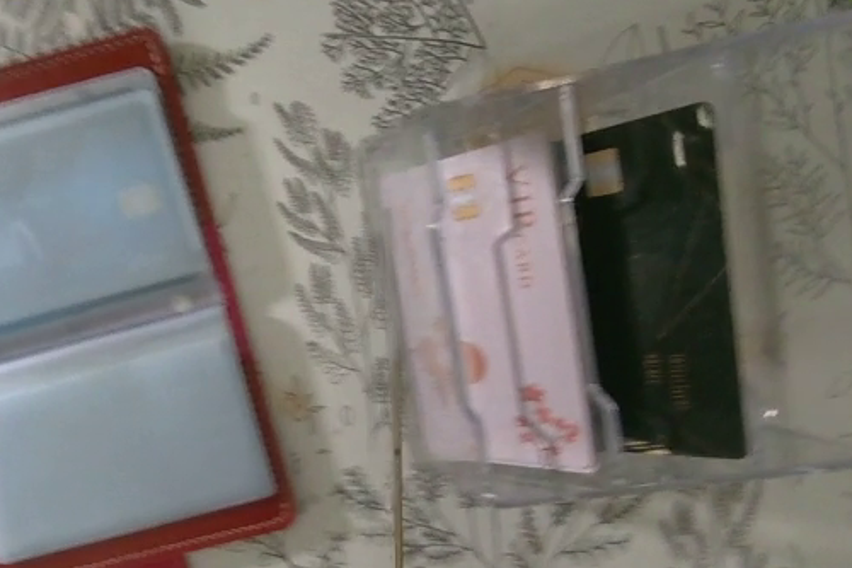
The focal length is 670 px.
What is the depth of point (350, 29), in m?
0.197
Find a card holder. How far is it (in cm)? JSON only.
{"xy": [38, 232], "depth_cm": 19.7}
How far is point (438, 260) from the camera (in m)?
0.189
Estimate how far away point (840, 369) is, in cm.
21.6
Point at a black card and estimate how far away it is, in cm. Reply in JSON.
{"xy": [648, 210], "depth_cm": 16.2}
